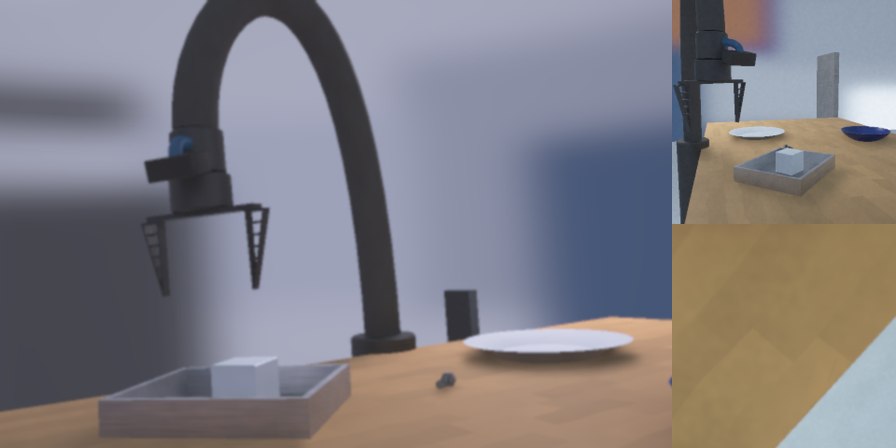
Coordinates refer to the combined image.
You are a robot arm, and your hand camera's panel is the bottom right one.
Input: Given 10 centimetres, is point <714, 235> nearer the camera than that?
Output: no
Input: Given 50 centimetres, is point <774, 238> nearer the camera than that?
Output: yes
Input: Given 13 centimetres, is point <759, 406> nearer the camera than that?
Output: no
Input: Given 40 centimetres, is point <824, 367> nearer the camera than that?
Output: yes
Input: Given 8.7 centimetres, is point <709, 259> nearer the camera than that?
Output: no
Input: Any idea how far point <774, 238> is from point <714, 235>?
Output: about 29 millimetres
